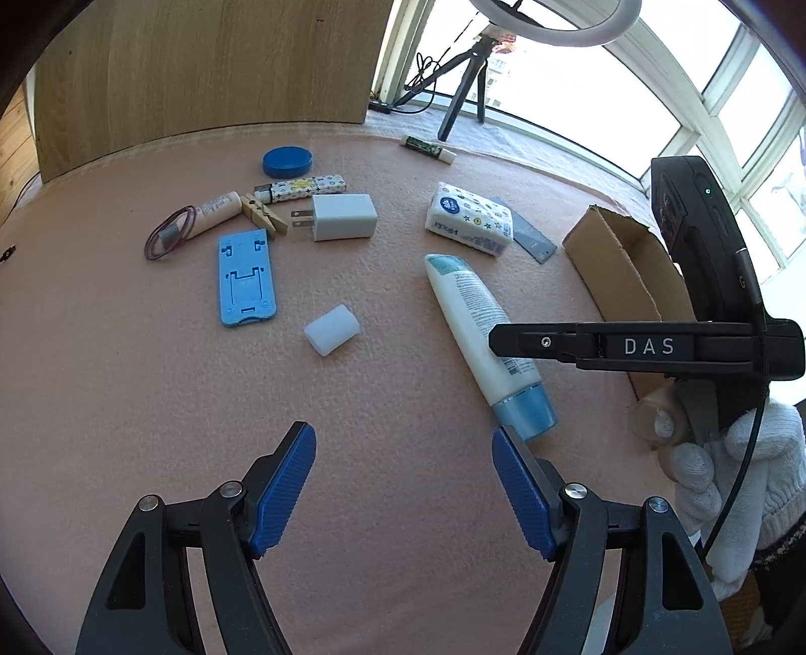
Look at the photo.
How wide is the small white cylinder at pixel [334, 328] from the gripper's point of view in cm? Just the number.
2.1
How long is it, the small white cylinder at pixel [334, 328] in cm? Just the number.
3.1
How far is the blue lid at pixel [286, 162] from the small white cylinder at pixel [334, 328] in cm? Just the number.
19.1
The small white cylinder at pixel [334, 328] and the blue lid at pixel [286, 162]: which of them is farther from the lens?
blue lid
